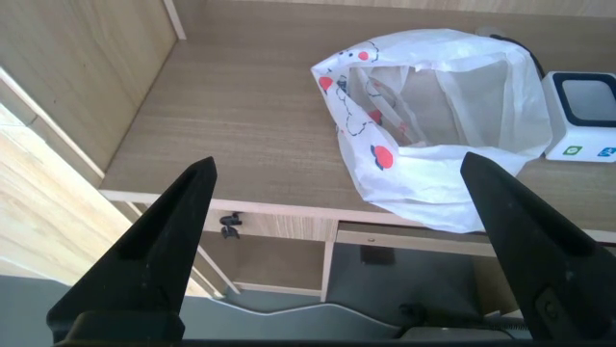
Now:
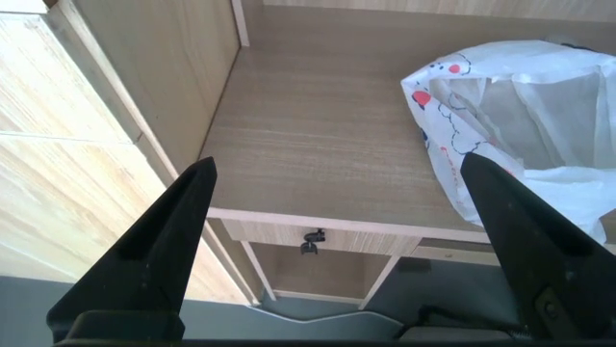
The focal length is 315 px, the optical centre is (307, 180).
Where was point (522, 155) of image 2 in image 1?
[431, 138]
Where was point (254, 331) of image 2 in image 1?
[217, 323]
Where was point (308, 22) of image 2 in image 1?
[247, 16]
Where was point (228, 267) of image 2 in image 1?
hidden
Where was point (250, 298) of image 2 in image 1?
[211, 290]
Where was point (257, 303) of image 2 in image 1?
[220, 296]
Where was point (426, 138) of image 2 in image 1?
[335, 123]
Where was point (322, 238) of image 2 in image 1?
[239, 222]
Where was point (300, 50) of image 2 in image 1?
[235, 43]
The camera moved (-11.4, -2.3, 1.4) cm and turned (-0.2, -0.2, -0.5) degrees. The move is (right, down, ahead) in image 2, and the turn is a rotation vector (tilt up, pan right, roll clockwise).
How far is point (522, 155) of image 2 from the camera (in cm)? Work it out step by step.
In image 1: (431, 138)
Lens distortion: small
Corrected for the turn = (431, 138) rotated by (0.2, 0.2, 0.5) degrees = (433, 138)
Shift in x = 433 - 522 = -89 px
Pixels from centre = 433 - 307 = 126 px
Depth = (focal length * move right - pixels from centre * move ahead) / shift = (315 * (-11.4) - 126 * 1.4) / (-89) = (-3591 - 176.4) / (-89) = -3767.4 / (-89) = 42.3 cm
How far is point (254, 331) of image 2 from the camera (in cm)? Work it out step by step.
In image 1: (217, 323)
Lens distortion: small
Corrected for the turn = (217, 323) rotated by (0.2, 0.2, 0.5) degrees = (217, 321)
Shift in x = 217 - 254 = -37 px
Pixels from centre = 217 - 307 = -90 px
Depth = (focal length * move right - pixels from centre * move ahead) / shift = (315 * (-11.4) - (-90) * 1.4) / (-37) = (-3591 - (-126)) / (-37) = -3465 / (-37) = 93.6 cm
